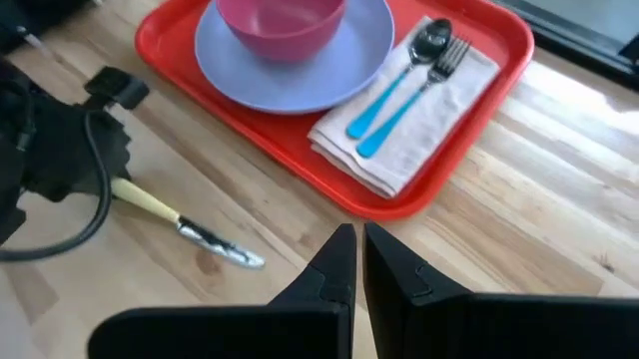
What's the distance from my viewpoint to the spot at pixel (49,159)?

The depth is 9.9 in.

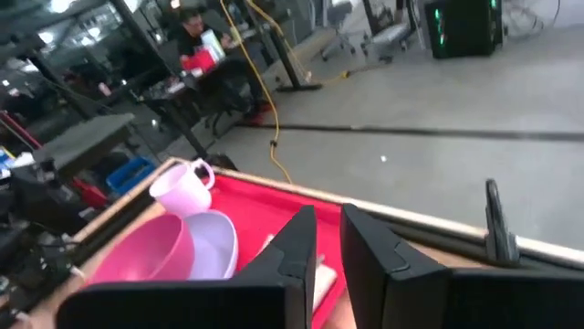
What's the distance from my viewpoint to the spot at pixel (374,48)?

The depth is 145.1 in.

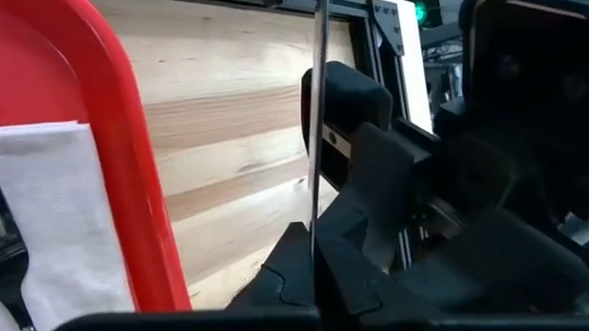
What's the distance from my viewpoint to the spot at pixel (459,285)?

The depth is 4.0 in.

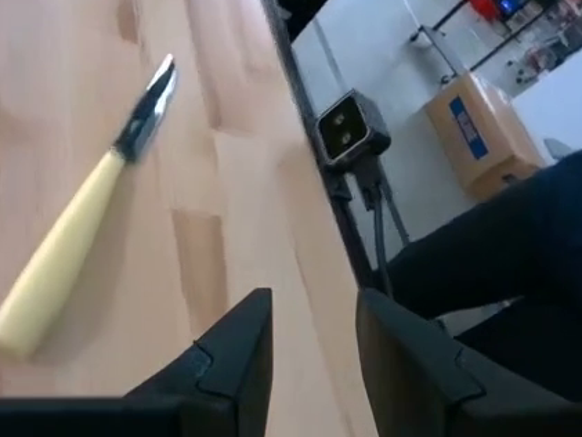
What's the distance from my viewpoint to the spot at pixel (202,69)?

The depth is 12.8 in.

